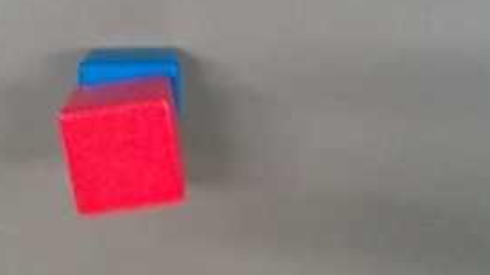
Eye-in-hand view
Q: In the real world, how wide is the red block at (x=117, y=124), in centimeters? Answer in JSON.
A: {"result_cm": 4.9}
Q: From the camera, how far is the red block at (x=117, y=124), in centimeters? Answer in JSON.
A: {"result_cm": 30.3}
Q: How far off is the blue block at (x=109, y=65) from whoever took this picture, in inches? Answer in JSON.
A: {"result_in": 13.6}
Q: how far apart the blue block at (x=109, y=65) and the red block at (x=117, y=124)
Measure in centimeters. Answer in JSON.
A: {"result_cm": 5.1}
